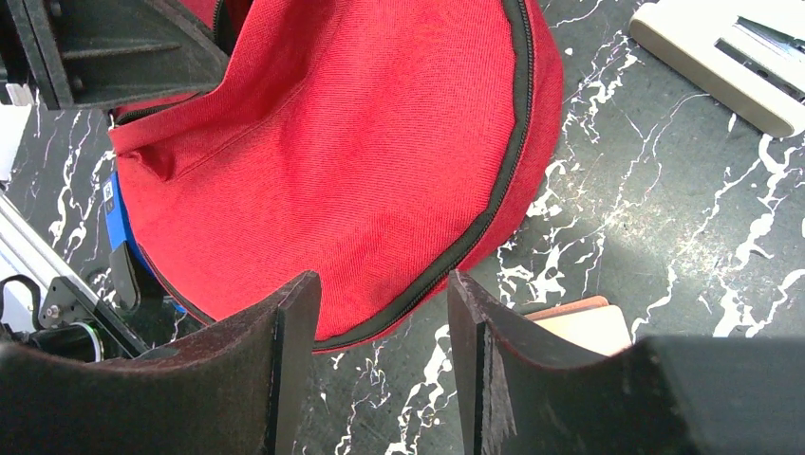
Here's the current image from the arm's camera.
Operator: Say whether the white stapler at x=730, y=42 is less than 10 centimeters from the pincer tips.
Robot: No
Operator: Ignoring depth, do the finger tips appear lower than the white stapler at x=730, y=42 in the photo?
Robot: Yes
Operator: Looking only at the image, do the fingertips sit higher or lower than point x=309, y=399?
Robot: Higher
